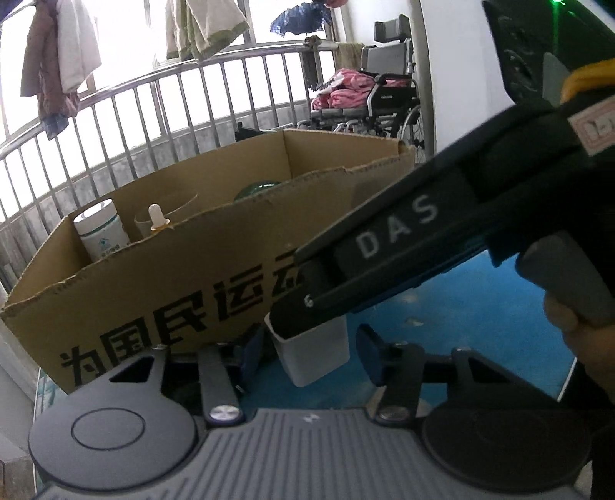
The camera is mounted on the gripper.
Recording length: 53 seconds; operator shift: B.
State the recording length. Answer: 53 seconds
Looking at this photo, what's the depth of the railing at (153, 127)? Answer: 152.4 centimetres
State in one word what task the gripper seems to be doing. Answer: Grasping
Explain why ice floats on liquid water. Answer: Ice floats because it is less dense than liquid water.
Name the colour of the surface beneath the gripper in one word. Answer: Blue
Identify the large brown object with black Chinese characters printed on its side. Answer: It is an open cardboard box.
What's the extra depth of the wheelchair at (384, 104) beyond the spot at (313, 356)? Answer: 111.2 centimetres
